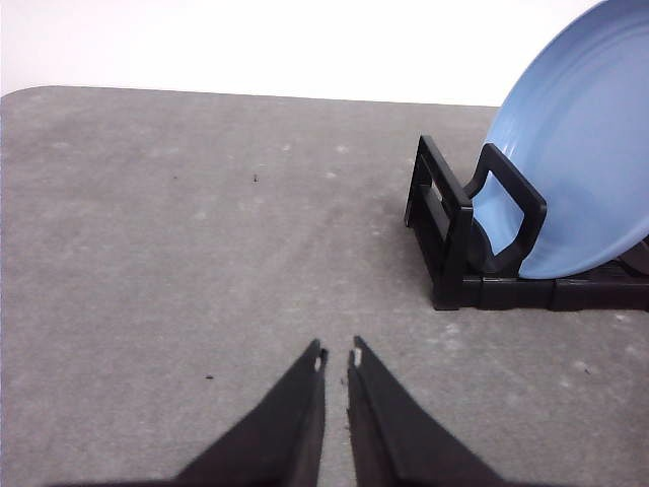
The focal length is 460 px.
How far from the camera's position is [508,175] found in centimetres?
33.0

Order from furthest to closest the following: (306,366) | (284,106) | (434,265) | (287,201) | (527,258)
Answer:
(284,106) → (287,201) → (434,265) → (527,258) → (306,366)

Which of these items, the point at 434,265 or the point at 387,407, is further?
the point at 434,265

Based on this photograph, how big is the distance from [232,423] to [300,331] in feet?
0.24

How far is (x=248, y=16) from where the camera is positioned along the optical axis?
25.05 inches

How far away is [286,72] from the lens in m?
0.68

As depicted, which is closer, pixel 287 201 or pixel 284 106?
pixel 287 201

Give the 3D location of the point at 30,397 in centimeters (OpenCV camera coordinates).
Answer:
(-15.6, 7.9, 23.5)

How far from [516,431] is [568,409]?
0.122ft

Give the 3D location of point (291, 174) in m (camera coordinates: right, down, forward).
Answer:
(-0.048, -0.072, 0.478)

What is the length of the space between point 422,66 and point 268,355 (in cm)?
55.5

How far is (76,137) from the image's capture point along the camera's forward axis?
0.52 metres

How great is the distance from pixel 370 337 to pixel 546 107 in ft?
0.79

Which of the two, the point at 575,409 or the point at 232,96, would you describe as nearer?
the point at 575,409

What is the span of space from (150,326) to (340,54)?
20.42 inches

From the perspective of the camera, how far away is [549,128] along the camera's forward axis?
1.212 ft

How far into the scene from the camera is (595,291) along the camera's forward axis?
12.39 inches

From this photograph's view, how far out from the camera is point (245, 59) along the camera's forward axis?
0.67 metres

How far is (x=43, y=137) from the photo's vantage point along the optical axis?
51.2 cm

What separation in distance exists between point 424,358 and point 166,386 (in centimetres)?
14.6

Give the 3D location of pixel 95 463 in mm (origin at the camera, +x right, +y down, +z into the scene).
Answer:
(-109, 100, 209)

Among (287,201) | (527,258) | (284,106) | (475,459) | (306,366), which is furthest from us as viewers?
(284,106)

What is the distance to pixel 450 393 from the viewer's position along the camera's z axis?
0.26 m
